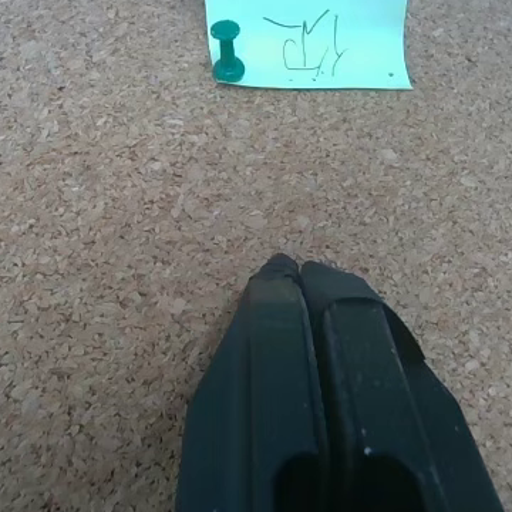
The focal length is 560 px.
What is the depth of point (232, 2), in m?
0.144
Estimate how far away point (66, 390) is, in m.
0.091
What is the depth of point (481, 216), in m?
0.125
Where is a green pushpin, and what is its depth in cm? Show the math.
Position in the image: (229, 67)
Opposite edges: (225, 20), (229, 81)
Apparent size = √((229 - 225)² + (81 - 20)²) = 61 px
True size ≈ 1.4 cm
Distance = focal length × true size / apparent size = 560 × 1.4 / 61 = 12.9 cm
